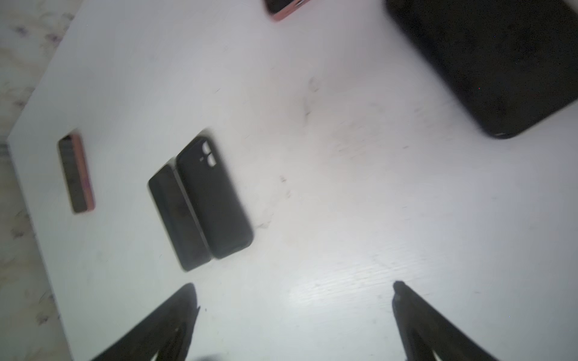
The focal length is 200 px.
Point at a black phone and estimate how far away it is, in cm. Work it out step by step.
Pixel: (179, 220)
Edge pixels: (158, 171), (198, 265)
Size in pixels = √((198 - 158)² + (265 - 171)²) = 102 px
Actual size ≈ 14.6 cm
Depth = focal length · actual size / size in pixels = 200 · 14.6 / 102 = 28.6 cm
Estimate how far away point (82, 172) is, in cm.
40.5
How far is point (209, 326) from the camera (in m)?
0.308
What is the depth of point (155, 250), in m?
0.346
